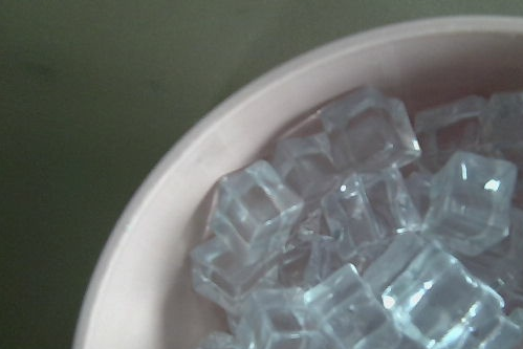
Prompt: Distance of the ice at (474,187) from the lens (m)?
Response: About 0.151 m

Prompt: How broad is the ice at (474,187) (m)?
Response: About 0.024 m

